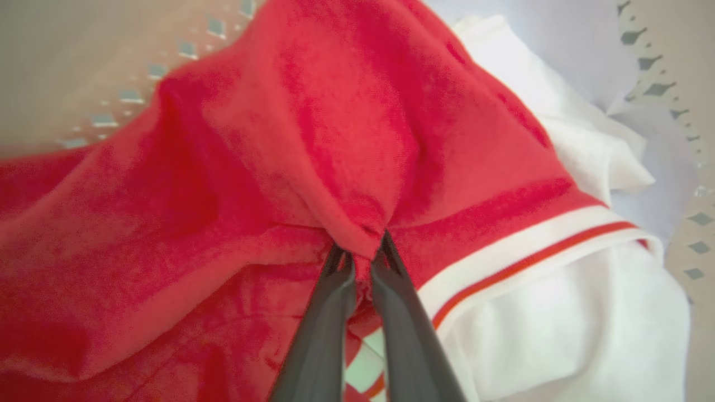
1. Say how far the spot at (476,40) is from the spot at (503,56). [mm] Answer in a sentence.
distance from the spot at (476,40) to the spot at (503,56) is roughly 17 mm
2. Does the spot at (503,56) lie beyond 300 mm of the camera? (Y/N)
N.
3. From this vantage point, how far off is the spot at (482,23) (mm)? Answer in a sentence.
Looking through the camera, the spot at (482,23) is about 137 mm away.
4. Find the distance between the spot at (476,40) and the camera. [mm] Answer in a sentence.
In this image, the depth of the spot at (476,40) is roughly 138 mm.
